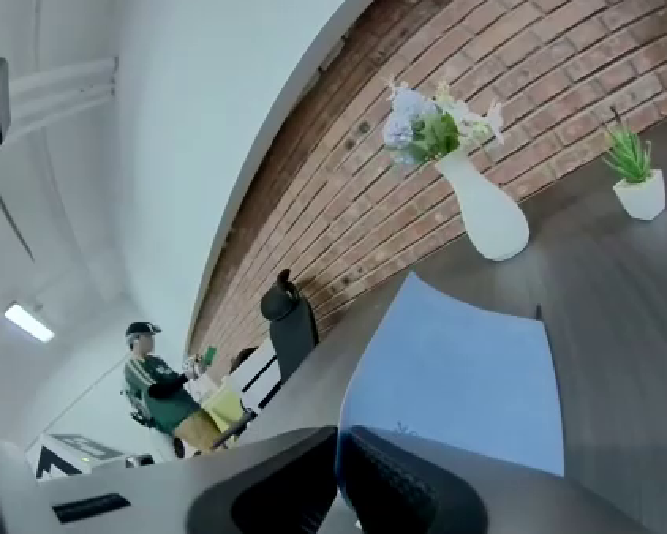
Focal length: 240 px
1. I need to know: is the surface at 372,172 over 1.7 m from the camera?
no
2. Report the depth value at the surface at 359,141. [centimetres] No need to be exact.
75 cm
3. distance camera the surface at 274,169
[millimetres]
969 mm
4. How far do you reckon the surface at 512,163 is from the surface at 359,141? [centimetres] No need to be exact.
46 cm
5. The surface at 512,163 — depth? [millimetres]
535 mm
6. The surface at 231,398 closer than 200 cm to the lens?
yes
